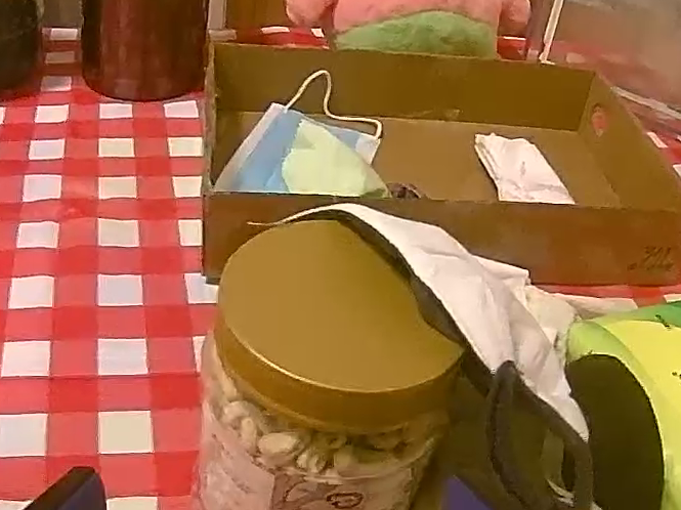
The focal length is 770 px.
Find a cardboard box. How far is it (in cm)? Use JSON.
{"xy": [631, 227], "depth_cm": 46.4}
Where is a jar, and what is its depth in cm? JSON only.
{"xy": [329, 375], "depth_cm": 24.5}
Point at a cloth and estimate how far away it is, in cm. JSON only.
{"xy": [522, 176], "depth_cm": 54.9}
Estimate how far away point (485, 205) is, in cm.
44.2
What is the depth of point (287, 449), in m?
0.264
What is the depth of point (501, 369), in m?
0.245
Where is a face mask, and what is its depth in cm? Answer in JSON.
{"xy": [289, 154], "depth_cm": 54.4}
